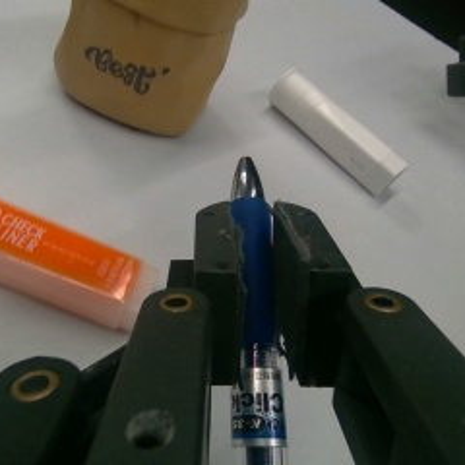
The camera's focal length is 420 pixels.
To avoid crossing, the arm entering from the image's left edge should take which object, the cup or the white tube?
the cup

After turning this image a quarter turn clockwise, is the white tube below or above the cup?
below

